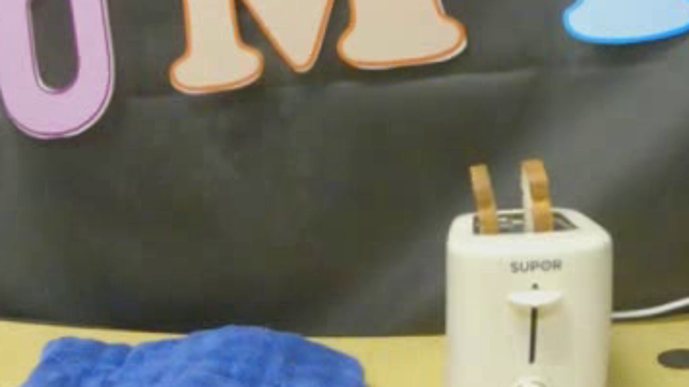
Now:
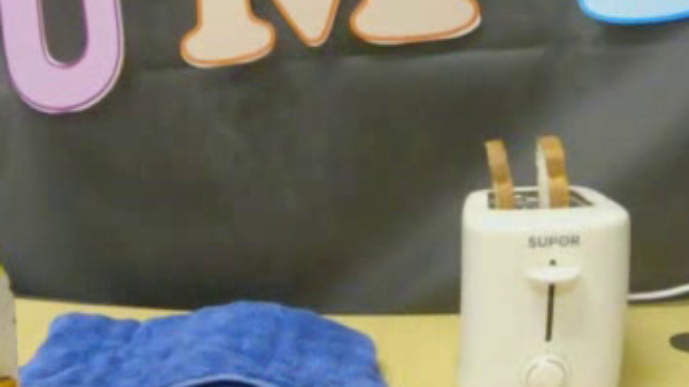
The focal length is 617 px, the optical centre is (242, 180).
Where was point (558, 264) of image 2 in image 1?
[540, 288]
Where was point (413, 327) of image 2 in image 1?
[400, 349]
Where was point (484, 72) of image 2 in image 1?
[471, 95]
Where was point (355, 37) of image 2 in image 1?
[342, 62]
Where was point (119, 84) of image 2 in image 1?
[109, 110]
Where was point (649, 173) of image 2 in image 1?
[636, 191]
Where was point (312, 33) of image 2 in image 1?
[300, 59]
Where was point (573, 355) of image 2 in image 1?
[557, 375]
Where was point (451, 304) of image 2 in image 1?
[438, 326]
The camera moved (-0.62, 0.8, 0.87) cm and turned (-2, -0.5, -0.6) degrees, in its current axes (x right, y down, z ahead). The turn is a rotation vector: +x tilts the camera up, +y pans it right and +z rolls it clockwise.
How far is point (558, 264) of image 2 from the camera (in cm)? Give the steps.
Same point in image 1: (540, 288)
Lens distortion: too large to triangulate
Depth by eye ≈ 37.5 cm
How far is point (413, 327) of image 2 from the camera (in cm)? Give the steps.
Same point in image 1: (400, 349)
Lens distortion: too large to triangulate
Depth by eye ≈ 64.8 cm
